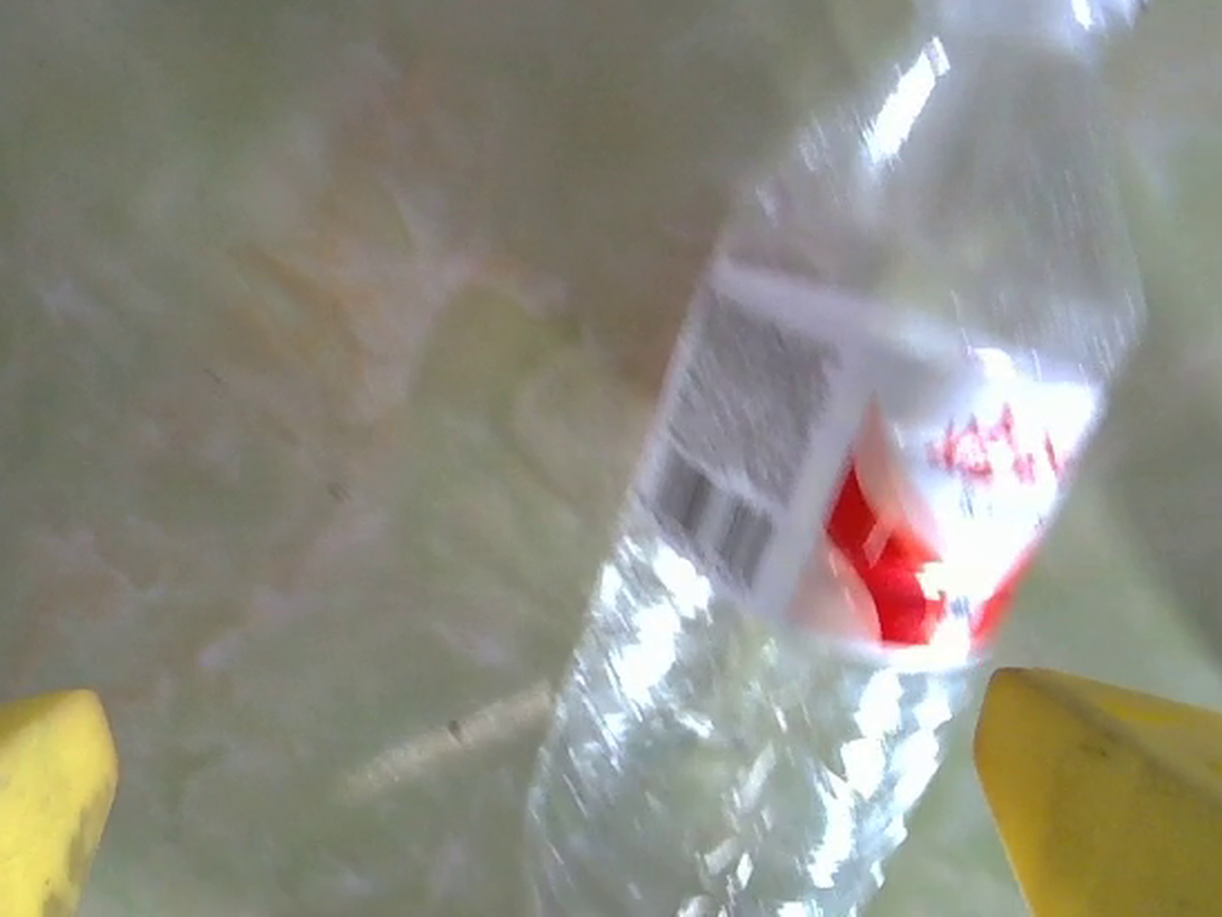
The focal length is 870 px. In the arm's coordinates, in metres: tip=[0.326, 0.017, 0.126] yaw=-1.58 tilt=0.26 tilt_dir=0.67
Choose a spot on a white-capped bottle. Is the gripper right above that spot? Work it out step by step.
White-capped bottle: at (855, 471)
Going straight down, the gripper lands at: (617, 426)
Offset right in the image ≈ 0.041 m
Offset up in the image ≈ 0.012 m, ignoring height (the point only appears below the landing spot because of the viewpoint)
Image right, in the arm's axes = (cos(yaw), sin(yaw)) = (cos(-1.58), sin(-1.58)) = (-0.009, -1.000)
Image up, in the arm's axes = (-sin(yaw), cos(yaw)) = (1.000, -0.009)
Move = offset right × image right + offset up × image up = 0.041 × (-0.009, -1.000) + 0.012 × (1.000, -0.009) = (0.012, -0.041) m
Target = tip + move = (0.326, 0.017) + (0.012, -0.041) = (0.338, -0.024) m
Length of the move = √(0.012² + (-0.041)²) = 0.043 m
Lined up (within 0.02 m)? 0.043 ≥ 0.02, so no
